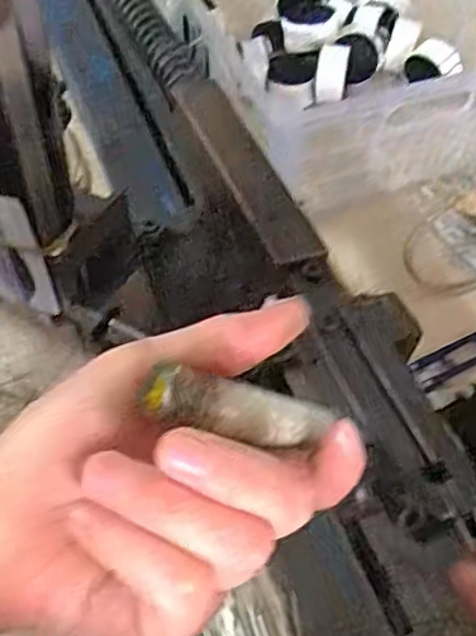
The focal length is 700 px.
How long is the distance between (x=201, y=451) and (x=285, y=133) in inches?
15.09

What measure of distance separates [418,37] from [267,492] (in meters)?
0.601

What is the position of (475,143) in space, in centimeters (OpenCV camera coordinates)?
(20.4, -14.9, 61.6)

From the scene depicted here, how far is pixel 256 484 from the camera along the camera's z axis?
189 mm

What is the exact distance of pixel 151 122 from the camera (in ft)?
2.231

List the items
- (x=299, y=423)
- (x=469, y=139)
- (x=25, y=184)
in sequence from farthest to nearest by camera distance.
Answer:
1. (x=469, y=139)
2. (x=25, y=184)
3. (x=299, y=423)

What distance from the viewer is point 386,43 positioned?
68.0 centimetres

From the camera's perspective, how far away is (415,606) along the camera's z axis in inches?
14.35

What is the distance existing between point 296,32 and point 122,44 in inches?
6.51

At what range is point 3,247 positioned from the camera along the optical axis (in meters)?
0.407

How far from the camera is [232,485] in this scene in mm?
187

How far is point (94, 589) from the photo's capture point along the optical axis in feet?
0.653

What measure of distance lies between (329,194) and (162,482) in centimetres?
44.6

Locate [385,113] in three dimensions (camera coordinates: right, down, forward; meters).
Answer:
(0.111, -0.154, 0.540)

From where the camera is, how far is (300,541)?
1.258 ft

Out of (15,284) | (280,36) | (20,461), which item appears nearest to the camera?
(20,461)

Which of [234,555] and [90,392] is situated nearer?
[234,555]

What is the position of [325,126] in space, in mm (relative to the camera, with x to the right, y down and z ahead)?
(65, -142, 530)

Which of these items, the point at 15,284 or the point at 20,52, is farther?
the point at 15,284

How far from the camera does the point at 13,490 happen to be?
21.2 centimetres

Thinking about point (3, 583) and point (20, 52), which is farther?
point (20, 52)

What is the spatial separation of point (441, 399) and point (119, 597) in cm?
33.4

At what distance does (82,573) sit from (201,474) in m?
0.050
